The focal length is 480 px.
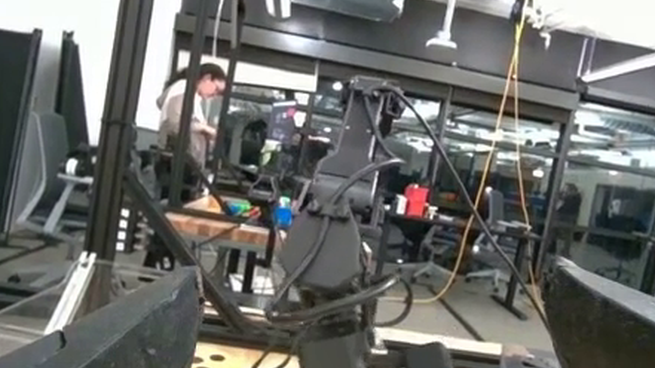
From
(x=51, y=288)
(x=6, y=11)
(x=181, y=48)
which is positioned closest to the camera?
(x=51, y=288)

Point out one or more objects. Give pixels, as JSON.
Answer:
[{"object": "person", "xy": [193, 106]}]

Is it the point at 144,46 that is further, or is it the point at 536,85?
the point at 536,85

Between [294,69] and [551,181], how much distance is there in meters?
2.90

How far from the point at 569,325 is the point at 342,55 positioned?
4.92 m

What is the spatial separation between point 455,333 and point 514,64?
2.93 meters

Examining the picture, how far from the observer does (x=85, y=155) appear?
2.62m

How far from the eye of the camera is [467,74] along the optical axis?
492.2 cm

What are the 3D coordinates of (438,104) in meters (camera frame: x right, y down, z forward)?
(1.127, -0.801, 4.941)

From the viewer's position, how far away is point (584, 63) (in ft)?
16.38

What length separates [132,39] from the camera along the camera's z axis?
682 mm

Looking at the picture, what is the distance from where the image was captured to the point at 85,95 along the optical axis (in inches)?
152.20

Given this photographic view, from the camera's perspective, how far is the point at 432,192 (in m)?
4.87

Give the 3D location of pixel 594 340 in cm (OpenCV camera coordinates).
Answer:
(4.9, 2.9, 8.6)

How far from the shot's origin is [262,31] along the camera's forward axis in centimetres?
479.0

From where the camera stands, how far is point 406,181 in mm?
4958

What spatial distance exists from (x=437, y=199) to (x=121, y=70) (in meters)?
4.45

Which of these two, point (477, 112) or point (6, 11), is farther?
point (477, 112)
